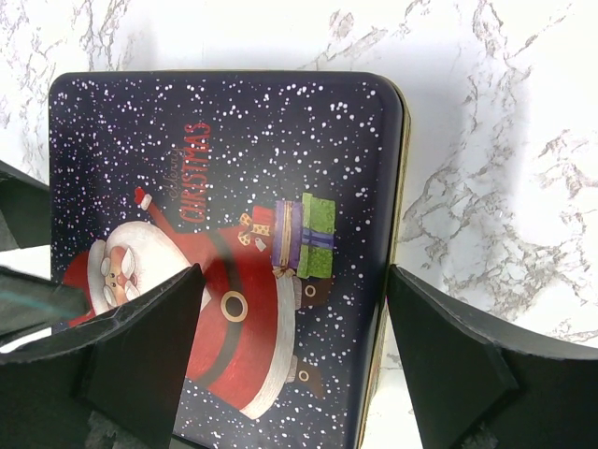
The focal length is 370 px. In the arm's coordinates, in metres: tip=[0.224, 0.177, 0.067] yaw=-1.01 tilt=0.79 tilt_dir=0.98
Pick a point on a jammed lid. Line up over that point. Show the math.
Jammed lid: pixel (234, 168)
Going straight down, the gripper lands at: (292, 276)
Error right in the picture ~ -0.021 m
Error up in the picture ~ 0.044 m
Picture right, in the arm's axes = (cos(yaw), sin(yaw)) = (cos(-1.01), sin(-1.01)) = (0.532, -0.847)
Picture up, in the arm's axes = (-sin(yaw), cos(yaw)) = (0.847, 0.532)
Move = error right * picture right + error up * picture up = -0.021 * (0.532, -0.847) + 0.044 * (0.847, 0.532) = (0.026, 0.041) m
Goal = tip + move = (0.224, 0.177) + (0.026, 0.041) = (0.250, 0.218) m
Distance to move = sqrt(0.026**2 + 0.041**2) = 0.049 m
Already lined up (within 0.02 m)? 0.049 >= 0.02, so no
